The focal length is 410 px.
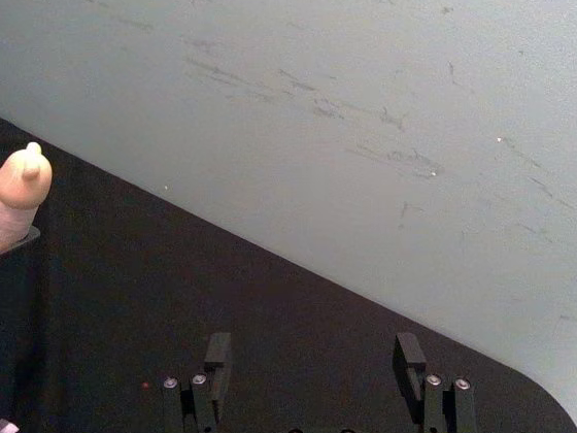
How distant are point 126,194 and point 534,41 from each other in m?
0.41

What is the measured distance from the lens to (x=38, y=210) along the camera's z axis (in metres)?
0.38

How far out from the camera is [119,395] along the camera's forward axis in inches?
10.32

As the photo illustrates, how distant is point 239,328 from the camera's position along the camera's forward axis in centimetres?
34.1

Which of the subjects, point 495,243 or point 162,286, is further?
point 495,243

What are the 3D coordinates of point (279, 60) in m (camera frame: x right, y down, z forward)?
(-0.008, -0.149, 0.387)

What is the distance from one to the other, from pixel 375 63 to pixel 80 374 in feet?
1.10

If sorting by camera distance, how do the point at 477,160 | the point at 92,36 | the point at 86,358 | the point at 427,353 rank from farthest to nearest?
the point at 92,36 → the point at 427,353 → the point at 477,160 → the point at 86,358

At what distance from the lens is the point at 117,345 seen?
11.43 inches

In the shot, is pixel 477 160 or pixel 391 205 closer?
pixel 477 160

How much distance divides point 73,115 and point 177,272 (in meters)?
0.25

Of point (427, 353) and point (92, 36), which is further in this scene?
point (92, 36)

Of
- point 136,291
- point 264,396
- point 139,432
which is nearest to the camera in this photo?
point 139,432

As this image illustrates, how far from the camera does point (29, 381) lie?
0.25 meters

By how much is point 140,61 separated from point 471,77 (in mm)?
328

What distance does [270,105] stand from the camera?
1.333ft

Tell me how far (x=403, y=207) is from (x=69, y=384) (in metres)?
0.31

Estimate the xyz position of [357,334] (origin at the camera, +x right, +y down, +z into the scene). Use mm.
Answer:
(65, 112, 382)

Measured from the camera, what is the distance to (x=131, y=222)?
1.349 ft

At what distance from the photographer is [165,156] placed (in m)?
0.46

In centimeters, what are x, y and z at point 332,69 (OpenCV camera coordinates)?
(4.1, -13.7, 37.6)

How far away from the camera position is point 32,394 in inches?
9.60

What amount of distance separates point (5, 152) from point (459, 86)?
1.526 ft
